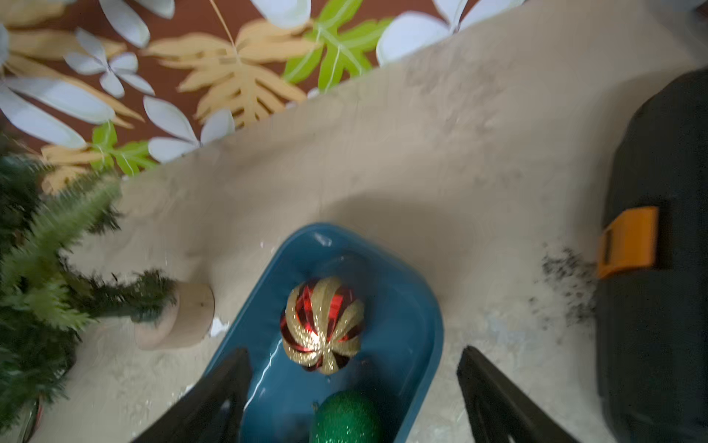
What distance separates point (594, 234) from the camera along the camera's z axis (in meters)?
0.208

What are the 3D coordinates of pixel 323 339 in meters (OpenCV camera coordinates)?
(-0.022, 0.084, 0.190)

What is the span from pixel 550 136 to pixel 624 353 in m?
0.188

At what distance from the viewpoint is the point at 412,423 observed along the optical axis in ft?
0.503

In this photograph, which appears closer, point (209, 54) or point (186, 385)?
point (186, 385)

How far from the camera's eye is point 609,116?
0.236 meters

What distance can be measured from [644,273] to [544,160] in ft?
0.424

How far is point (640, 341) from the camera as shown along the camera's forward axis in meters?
0.138

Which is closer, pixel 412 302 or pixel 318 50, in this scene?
pixel 412 302

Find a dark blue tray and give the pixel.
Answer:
(432,329)

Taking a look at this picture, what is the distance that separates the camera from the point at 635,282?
0.151 meters

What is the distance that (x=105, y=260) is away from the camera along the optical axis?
0.475 m

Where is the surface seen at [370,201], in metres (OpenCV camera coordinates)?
(0.022, -0.022, 0.301)

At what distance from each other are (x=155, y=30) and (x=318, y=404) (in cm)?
47.8

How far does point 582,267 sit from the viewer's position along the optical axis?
0.203 m

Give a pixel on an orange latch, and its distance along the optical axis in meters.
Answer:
[628, 242], 0.160 meters

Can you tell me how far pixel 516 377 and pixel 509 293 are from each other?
60mm

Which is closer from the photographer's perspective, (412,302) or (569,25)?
(412,302)

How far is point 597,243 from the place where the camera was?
0.672 ft
